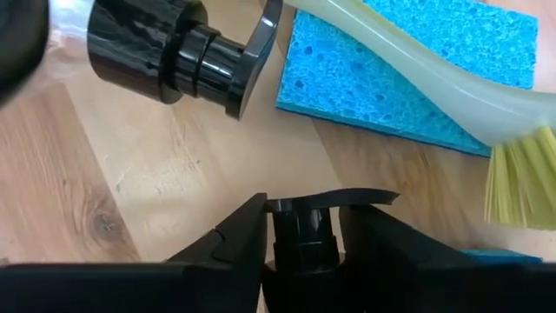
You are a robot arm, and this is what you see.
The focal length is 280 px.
[request] For the yellow-green brush @ (506, 114), give the up-or-down offset from the gripper's boresight in the wrist image.
[reply] up: 3.7 centimetres
[request] Is the robot's tool lined up with the blue sponge @ (342, 86), allowing 2 centimetres of error?
[reply] no
[request] How far is the blue sponge @ (342, 86) beyond where the jaws currently end, along the gripper axis?
[reply] 1.5 centimetres
[request] What's the range from the camera to the yellow-green brush @ (506, 114)?
[reply] 9.4 centimetres
